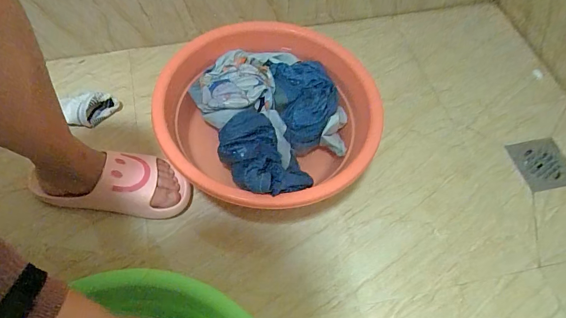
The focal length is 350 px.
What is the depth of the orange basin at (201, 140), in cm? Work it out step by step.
Endpoints: (150, 115), (383, 115)
Physical size ≈ 39.1 cm
Size in pixels = 383 - 150 = 233 px
Depth = focal length * physical size / size in pixels = 350 * 39.1 / 233 = 58.7 cm
